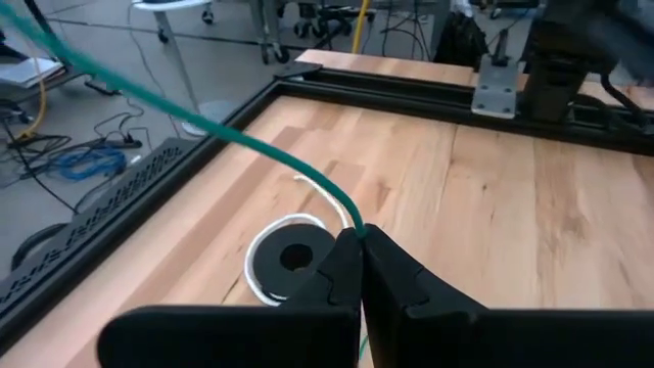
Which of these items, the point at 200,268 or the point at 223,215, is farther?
the point at 223,215

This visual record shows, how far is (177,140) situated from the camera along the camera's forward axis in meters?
0.77

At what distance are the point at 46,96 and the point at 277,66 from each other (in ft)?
5.20

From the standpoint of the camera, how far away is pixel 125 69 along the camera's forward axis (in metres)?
2.53

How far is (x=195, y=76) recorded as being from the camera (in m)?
2.38

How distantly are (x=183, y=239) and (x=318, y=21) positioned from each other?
276.9cm

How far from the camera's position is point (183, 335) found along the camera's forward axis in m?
0.03

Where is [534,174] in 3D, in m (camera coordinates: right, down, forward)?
(0.223, -0.014, 0.358)

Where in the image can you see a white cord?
(249, 262)

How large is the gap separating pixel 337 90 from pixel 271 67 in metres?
2.11

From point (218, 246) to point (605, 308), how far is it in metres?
0.32

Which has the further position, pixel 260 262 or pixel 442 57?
pixel 442 57

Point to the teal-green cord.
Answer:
(205, 122)

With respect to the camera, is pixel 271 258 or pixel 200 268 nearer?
pixel 271 258

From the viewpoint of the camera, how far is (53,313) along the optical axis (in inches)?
10.52

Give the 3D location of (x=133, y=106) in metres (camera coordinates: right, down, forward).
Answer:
(-1.257, -0.515, 2.103)

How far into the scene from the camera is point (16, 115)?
2009 millimetres

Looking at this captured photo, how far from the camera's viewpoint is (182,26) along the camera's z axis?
3183 millimetres

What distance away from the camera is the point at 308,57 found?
2.016 ft
